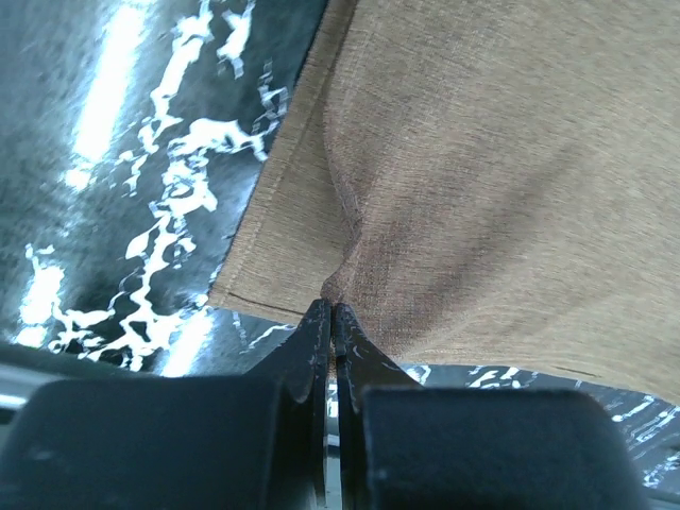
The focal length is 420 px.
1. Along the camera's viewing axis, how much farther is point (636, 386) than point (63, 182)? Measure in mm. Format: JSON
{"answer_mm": 165}
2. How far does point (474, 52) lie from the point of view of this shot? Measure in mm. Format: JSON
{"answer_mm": 177}
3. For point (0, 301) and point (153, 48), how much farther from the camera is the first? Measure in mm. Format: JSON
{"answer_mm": 45}
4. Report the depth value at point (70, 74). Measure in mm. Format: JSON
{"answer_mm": 155}
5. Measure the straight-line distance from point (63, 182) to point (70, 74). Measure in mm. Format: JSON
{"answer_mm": 46}
